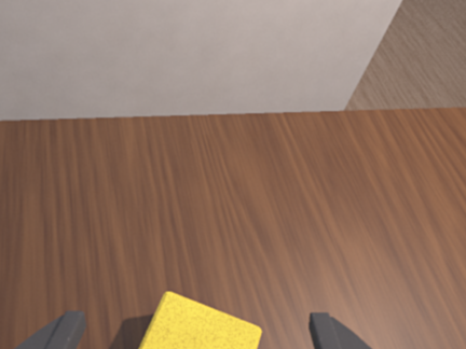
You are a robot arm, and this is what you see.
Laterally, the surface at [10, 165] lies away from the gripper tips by 15.8 cm to the left.
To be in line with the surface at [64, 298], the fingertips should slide 9.6 cm to the left.
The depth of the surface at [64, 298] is 29.1 cm.
